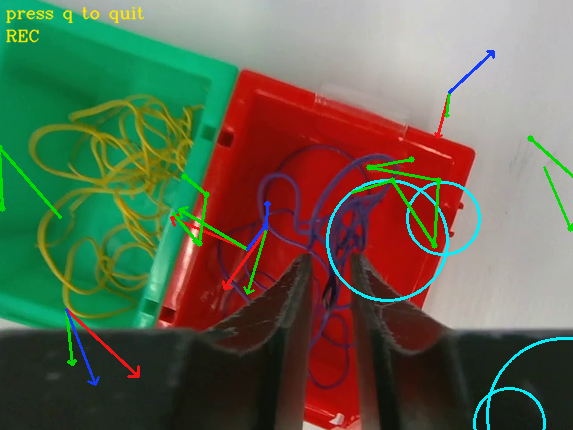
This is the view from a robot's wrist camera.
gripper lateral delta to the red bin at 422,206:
right by 5 centimetres
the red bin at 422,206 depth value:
20 centimetres
